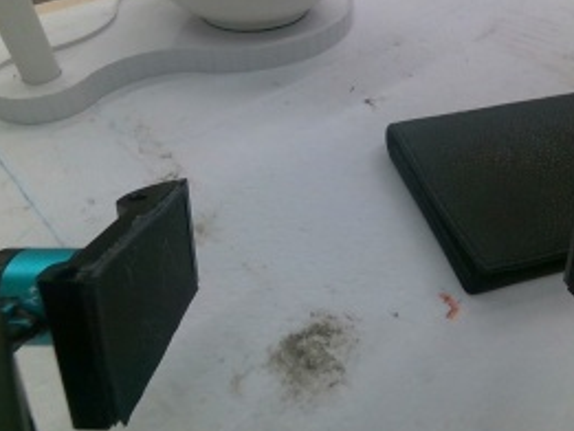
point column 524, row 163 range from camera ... 20.4 centimeters
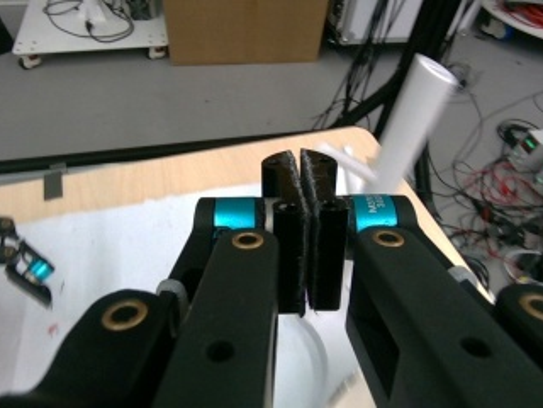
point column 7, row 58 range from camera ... 167.4 centimeters
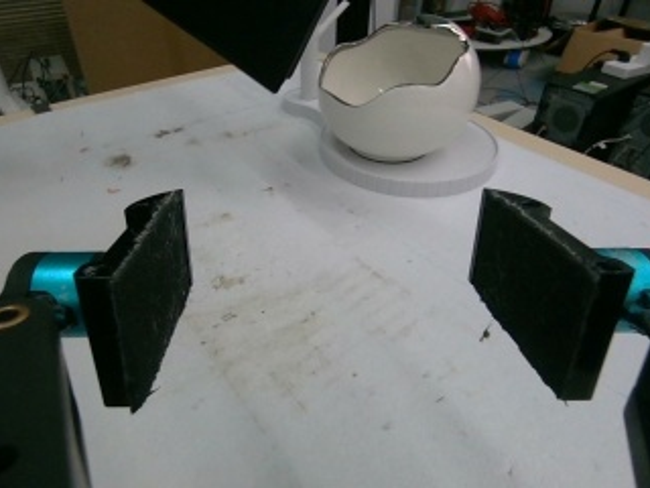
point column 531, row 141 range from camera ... 45.9 centimeters
